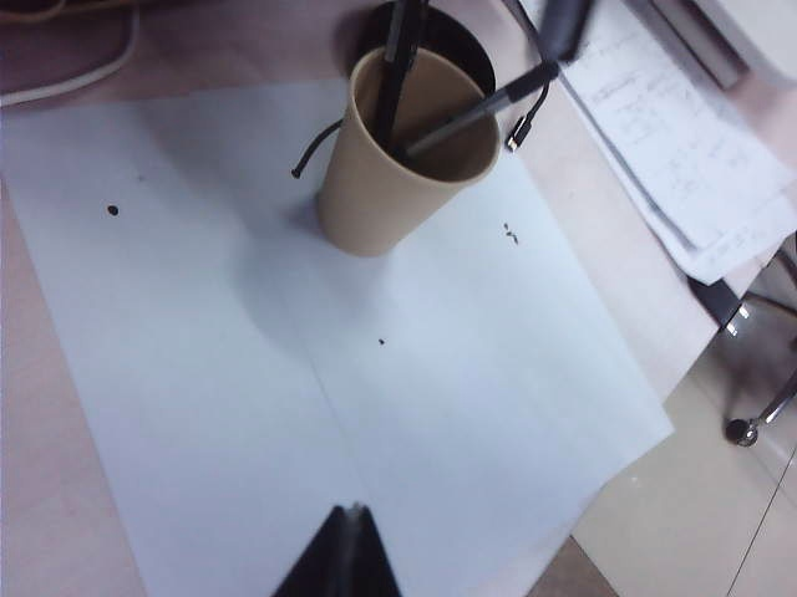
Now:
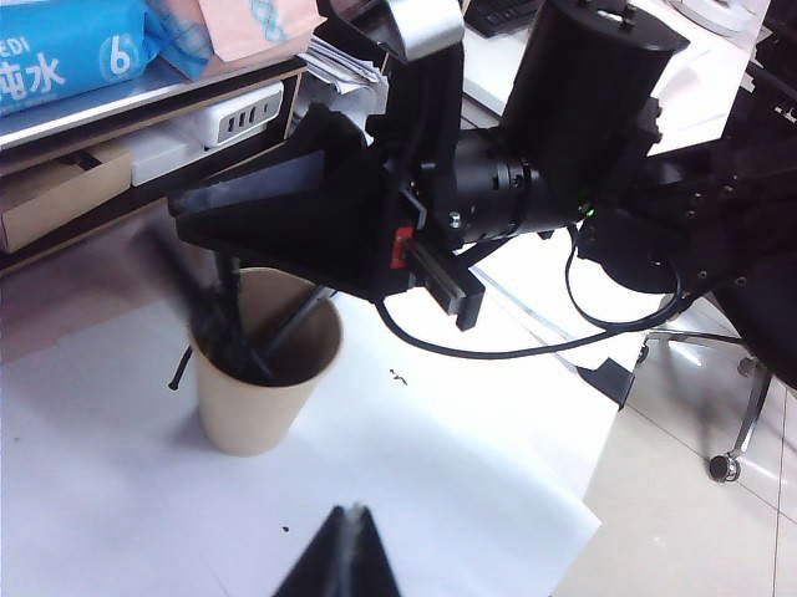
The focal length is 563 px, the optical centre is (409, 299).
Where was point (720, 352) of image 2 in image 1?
[777, 322]
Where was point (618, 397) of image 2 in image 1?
[721, 318]
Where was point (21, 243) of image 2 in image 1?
out of view
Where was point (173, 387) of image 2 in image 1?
[296, 174]
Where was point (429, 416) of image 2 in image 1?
[533, 279]
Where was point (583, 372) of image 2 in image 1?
[694, 284]
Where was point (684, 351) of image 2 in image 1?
[741, 312]
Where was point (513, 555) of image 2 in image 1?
[586, 431]
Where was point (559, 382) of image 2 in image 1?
[667, 287]
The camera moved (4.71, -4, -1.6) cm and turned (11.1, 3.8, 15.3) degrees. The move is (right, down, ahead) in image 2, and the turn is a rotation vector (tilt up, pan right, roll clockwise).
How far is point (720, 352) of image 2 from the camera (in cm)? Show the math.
In image 1: (777, 322)
Lens distortion: small
Without the rotation = (777, 322) rotated by (-11.1, -3.8, -15.3) degrees = (737, 337)
Disparity in x = 737 - 720 = 17 px
Pixels from centre = 737 - 409 = 328 px
Depth = (focal length · move right - pixels from centre · move ahead) / disparity = (563 · 4.71 - 328 · (-1.6)) / 17 = (2651.73 - (-524.8)) / 17 = 3176.53 / 17 = 186.9 cm
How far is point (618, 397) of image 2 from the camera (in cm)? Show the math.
In image 1: (721, 318)
Lens distortion: small
Without the rotation = (721, 318) rotated by (-11.1, -3.8, -15.3) degrees = (686, 348)
Disparity in x = 686 - 618 = 68 px
Pixels from centre = 686 - 409 = 277 px
Depth = (focal length · move right - pixels from centre · move ahead) / disparity = (563 · 4.71 - 277 · (-1.6)) / 68 = (2651.73 - (-443.2)) / 68 = 3094.93 / 68 = 45.5 cm
